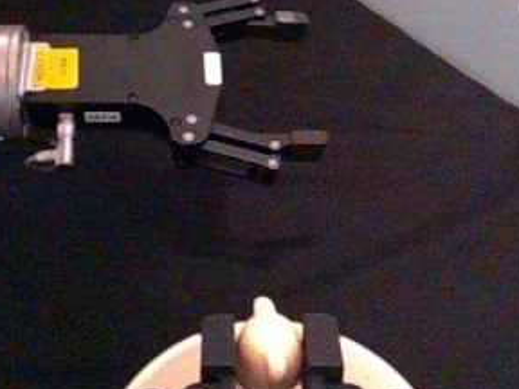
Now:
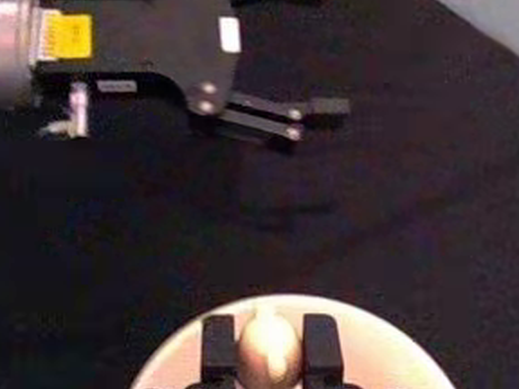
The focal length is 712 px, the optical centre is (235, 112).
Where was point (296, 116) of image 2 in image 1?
[275, 146]
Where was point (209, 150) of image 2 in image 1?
[194, 185]
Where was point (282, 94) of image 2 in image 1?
[262, 126]
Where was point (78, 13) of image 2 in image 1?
[66, 46]
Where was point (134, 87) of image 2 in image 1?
[119, 117]
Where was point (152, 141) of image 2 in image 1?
[138, 176]
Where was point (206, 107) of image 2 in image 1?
[188, 137]
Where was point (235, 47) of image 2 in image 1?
[217, 81]
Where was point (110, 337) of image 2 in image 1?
[92, 367]
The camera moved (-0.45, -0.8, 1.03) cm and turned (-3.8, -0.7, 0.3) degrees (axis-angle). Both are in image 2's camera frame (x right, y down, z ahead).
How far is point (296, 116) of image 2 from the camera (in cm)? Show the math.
Same point in image 1: (275, 146)
Lens distortion: small
Without the rotation = (275, 146) rotated by (3.8, 0.7, -0.3) degrees = (284, 99)
Parallax in y = 99 - 116 = -17 px
Pixels from centre = 99 - 112 = -13 px
Depth = (focal length * move down - pixels from centre * move ahead) / parallax = (712 * (-0.8) - (-13) * 1.03) / (-17) = (-569.6 - (-13.39)) / (-17) = -556.21 / (-17) = 32.7 cm
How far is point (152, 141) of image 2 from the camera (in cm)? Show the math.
Same point in image 1: (138, 176)
Lens distortion: small
Without the rotation = (138, 176) rotated by (3.8, 0.7, -0.3) degrees = (147, 129)
Parallax in y = 129 - 141 = -12 px
Pixels from centre = 129 - 112 = 17 px
Depth = (focal length * move down - pixels from centre * move ahead) / parallax = (712 * (-0.8) - 17 * 1.03) / (-12) = (-569.6 - 17.51) / (-12) = -587.11 / (-12) = 48.9 cm
